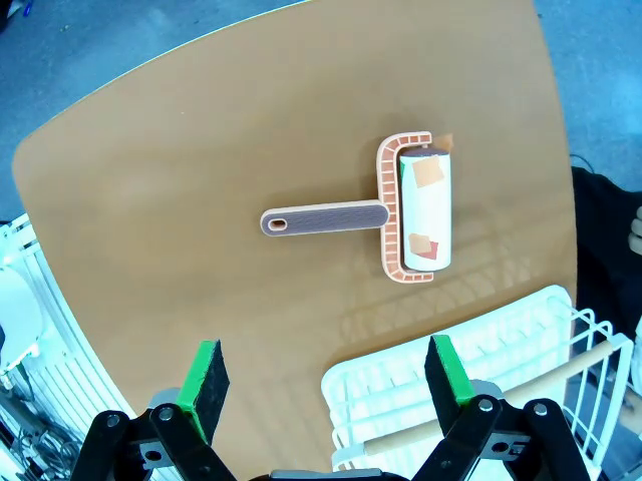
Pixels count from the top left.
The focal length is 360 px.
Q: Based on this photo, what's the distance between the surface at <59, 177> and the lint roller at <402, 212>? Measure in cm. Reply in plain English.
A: The real-world distance between the surface at <59, 177> and the lint roller at <402, 212> is approximately 34.7 centimetres.
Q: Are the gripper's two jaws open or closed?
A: Open
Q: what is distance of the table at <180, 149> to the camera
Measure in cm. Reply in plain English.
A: The table at <180, 149> sits 30.8 centimetres from the camera.
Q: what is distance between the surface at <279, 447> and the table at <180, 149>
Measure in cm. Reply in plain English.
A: The distance from the surface at <279, 447> to the table at <180, 149> is 37.9 centimetres.
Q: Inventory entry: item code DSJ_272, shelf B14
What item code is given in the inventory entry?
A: DSJ_272
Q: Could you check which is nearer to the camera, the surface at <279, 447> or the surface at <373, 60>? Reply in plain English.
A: Checking the surface at <279, 447> against the surface at <373, 60>, the one with less depth is the surface at <373, 60>.
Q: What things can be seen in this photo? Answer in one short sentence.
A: A lint roller on a brown table, white baskets or racks, a black gripper with green on its jaws, a blue floor and part of a person.
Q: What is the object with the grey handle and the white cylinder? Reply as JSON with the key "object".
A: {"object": "lint roller"}
